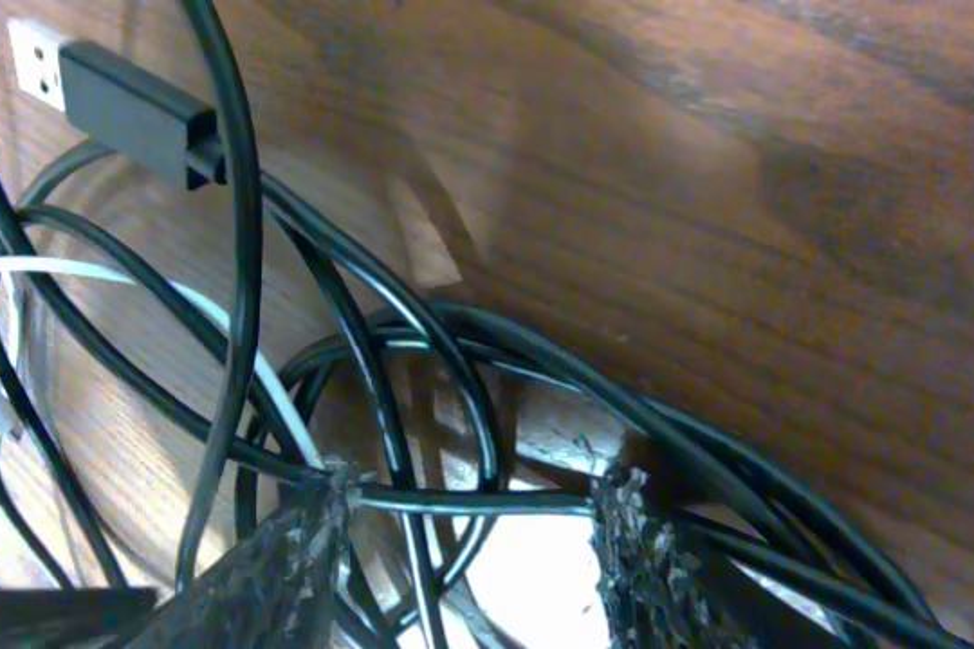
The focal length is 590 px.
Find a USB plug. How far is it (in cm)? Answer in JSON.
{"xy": [112, 91], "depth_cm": 12.2}
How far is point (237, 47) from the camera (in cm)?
11.9
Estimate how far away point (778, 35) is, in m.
0.075
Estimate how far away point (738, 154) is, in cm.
8.0
